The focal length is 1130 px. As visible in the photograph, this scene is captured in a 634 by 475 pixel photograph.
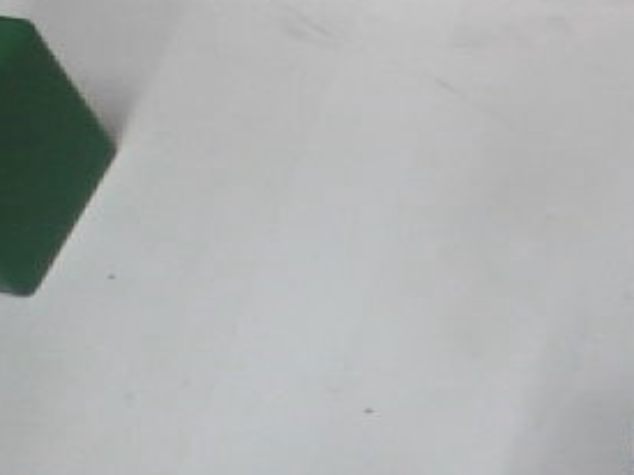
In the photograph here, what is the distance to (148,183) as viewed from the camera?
1.023 feet

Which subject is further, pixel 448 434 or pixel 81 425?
pixel 81 425

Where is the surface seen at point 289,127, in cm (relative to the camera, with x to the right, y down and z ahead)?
(-0.7, -2.9, 30.9)

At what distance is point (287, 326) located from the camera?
10.74 inches

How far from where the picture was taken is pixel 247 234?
29.2 cm

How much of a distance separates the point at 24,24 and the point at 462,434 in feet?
0.471

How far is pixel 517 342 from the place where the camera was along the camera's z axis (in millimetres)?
252

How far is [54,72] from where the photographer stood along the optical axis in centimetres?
29.0

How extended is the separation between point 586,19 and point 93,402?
159mm

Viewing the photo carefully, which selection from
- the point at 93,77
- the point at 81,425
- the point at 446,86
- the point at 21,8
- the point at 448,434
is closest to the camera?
the point at 448,434

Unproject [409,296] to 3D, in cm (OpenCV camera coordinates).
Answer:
(2.2, 1.4, 26.7)

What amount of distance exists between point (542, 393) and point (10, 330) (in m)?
0.137

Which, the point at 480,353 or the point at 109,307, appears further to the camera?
the point at 109,307

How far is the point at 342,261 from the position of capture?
27.9 centimetres

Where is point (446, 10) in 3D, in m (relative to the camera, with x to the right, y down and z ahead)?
(0.036, -0.063, 0.315)

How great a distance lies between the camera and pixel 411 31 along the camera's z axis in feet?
1.034

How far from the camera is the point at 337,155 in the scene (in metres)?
0.298

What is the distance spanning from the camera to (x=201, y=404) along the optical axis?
26.7 cm

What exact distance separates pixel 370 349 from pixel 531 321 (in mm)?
38

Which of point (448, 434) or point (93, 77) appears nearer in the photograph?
point (448, 434)

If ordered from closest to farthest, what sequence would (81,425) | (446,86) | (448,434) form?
(448,434) < (81,425) < (446,86)

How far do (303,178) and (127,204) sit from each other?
48 mm

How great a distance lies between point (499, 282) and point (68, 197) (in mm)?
115
